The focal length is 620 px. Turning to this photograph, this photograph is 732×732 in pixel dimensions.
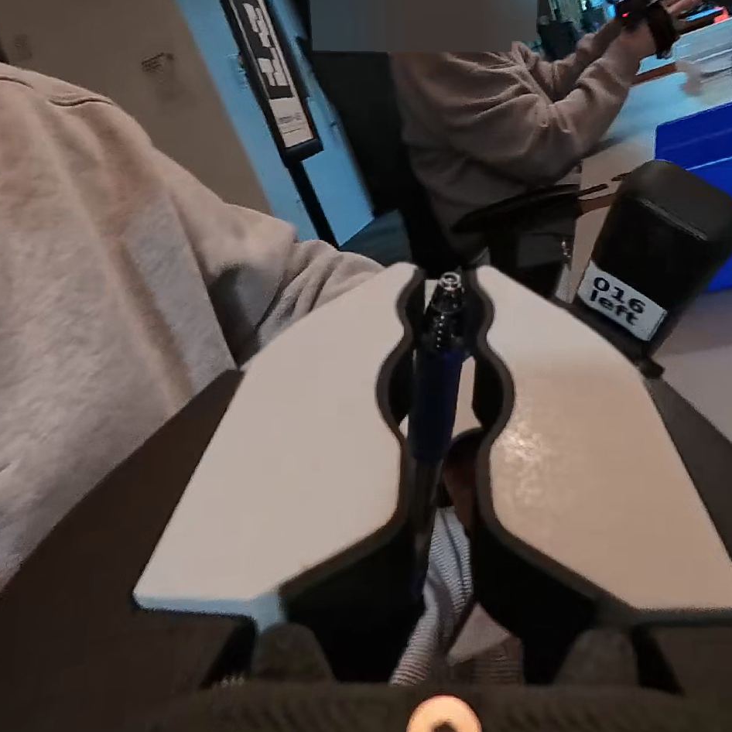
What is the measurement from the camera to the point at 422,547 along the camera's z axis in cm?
17.0

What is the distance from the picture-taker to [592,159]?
3.213ft

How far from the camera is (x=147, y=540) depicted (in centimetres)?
7.6

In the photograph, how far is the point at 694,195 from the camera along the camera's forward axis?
197 mm

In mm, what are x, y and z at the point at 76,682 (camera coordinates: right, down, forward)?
(-25, 28, 64)

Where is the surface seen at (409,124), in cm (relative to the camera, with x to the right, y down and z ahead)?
(8.4, -43.1, 106.0)

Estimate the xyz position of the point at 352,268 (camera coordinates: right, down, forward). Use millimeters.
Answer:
(-6, -74, 460)

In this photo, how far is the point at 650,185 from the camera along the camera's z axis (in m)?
0.201

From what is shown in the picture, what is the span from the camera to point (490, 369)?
0.326ft

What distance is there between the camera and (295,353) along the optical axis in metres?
0.102

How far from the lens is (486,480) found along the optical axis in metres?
0.079

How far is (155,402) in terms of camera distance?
14.18 inches
